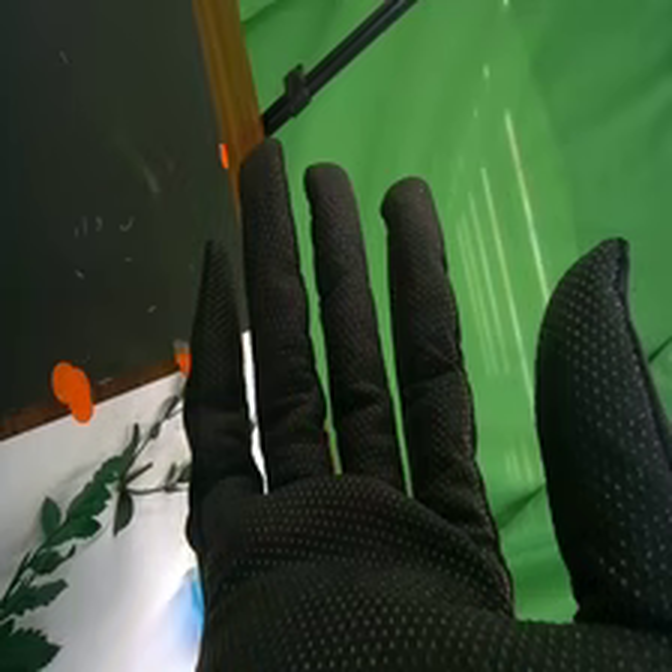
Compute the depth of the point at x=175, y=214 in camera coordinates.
1.0 feet
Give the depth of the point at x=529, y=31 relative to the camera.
4.0 feet
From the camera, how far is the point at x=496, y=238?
4.1 feet
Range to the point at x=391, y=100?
4.0 feet
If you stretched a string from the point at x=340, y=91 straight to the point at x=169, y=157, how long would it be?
3.3 feet
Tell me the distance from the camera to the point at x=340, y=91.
4.0 feet
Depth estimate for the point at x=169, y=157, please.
1.0 feet
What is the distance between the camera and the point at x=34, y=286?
0.6 feet
